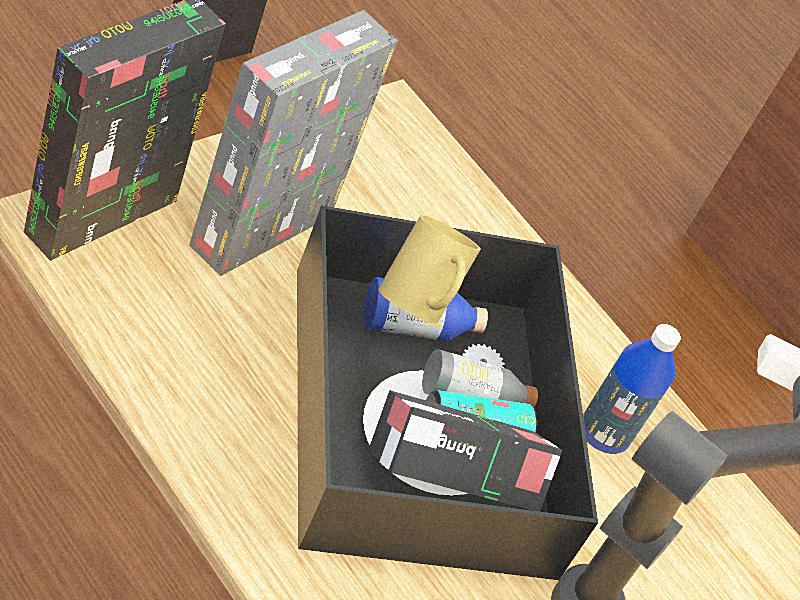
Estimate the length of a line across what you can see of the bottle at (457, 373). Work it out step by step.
Physical size ≈ 11.2 cm
Endpoints: (424, 370), (519, 381)
Apparent size = √((519 - 424)² + (381 - 370)²) = 96 px
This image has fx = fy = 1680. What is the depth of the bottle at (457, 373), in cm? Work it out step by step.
Distance = focal length · physical size / apparent size = 1680 · 11.2 / 96 = 196.0 cm
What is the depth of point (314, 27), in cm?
377.2
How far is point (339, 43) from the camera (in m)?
1.890
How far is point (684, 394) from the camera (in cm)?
337.1
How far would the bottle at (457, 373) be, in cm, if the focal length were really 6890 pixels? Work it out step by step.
Distance = focal length · physical size / apparent size = 6890 · 11.2 / 96 = 803.8 cm
